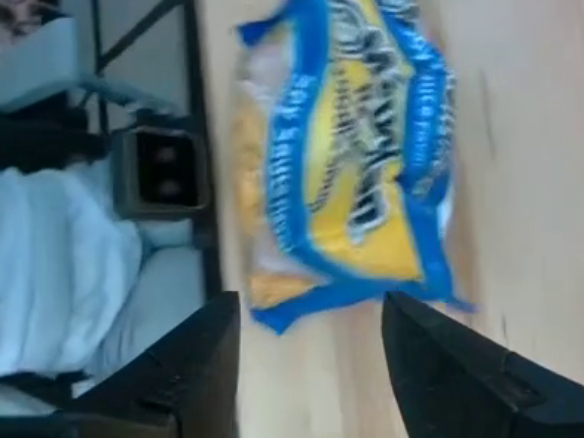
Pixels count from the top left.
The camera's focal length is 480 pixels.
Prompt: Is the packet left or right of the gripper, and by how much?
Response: right: 1.2cm

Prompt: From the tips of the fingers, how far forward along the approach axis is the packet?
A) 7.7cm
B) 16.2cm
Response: A) 7.7cm

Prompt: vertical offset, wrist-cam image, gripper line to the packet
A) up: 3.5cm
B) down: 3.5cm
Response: A) up: 3.5cm

